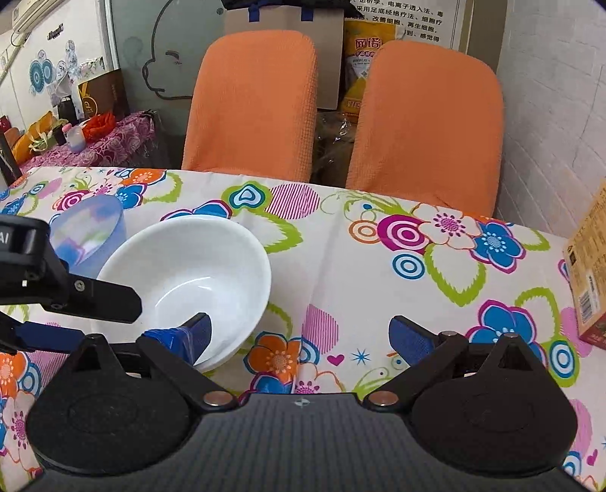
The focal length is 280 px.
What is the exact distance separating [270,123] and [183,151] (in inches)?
41.21

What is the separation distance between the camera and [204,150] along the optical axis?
735mm

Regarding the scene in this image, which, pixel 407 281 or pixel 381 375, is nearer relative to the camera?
pixel 381 375

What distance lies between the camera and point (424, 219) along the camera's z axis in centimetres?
26.0

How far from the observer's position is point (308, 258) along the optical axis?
0.23 m

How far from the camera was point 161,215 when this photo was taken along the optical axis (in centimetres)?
26.4

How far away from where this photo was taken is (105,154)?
39.26 inches

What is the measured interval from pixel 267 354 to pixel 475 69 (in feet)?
2.40

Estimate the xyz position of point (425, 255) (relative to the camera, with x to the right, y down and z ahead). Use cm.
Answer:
(10.5, 0.6, 22.8)

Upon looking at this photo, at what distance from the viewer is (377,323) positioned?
0.18 metres

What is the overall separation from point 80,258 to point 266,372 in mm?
223

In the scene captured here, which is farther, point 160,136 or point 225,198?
point 160,136

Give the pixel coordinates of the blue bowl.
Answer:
[90,231]

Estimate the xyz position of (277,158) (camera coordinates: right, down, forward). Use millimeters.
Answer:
(-62, -219, 665)

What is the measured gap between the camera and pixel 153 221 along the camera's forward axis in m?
0.26

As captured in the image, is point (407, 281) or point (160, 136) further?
point (160, 136)

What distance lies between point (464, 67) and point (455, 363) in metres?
0.71

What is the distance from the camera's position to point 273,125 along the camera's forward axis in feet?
2.08
